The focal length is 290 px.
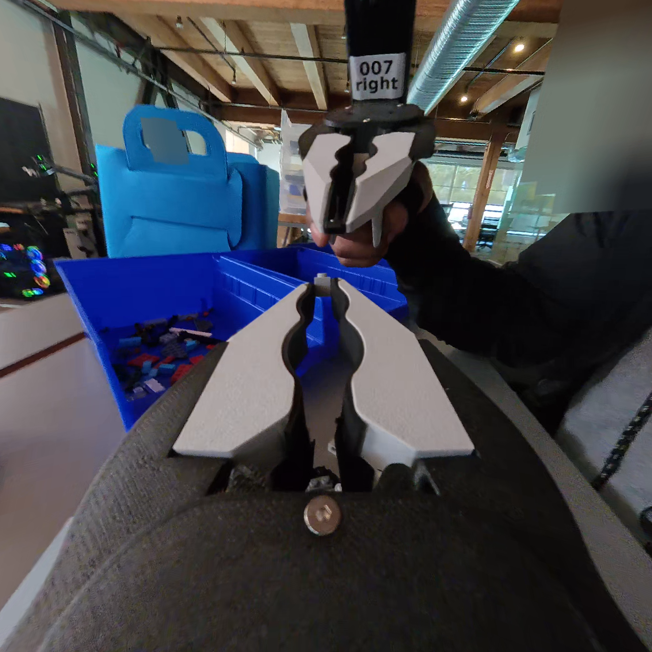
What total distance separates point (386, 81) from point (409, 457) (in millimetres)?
259

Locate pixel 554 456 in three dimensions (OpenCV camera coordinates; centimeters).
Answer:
(21.4, 12.1, 28.6)

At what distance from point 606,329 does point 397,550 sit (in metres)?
0.381

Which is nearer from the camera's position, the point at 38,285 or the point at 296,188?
the point at 296,188

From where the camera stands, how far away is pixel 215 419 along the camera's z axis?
0.233 feet

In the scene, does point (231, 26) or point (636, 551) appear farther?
point (231, 26)

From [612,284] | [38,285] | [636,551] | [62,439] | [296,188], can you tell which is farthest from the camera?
[38,285]

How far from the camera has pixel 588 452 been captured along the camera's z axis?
11.88 inches

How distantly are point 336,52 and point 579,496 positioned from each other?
6520 millimetres

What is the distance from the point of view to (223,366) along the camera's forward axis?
8.6 centimetres

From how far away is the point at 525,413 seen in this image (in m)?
0.345

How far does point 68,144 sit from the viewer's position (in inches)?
147.70

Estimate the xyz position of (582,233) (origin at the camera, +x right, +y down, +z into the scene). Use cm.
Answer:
(26.8, -9.9, 31.0)

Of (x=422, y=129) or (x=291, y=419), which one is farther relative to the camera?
(x=422, y=129)

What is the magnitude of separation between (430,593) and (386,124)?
23.4 centimetres

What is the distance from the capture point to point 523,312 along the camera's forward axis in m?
0.357

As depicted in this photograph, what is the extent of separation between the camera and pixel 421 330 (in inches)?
21.44

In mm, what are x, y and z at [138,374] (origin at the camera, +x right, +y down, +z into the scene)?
(-212, 53, 330)

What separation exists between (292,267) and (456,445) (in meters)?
0.625

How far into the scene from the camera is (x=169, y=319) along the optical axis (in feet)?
1.507

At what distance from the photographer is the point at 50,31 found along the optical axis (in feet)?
11.103

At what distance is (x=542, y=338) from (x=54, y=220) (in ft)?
16.587

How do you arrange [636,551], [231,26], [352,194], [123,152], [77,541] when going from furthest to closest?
[231,26] → [123,152] → [636,551] → [352,194] → [77,541]
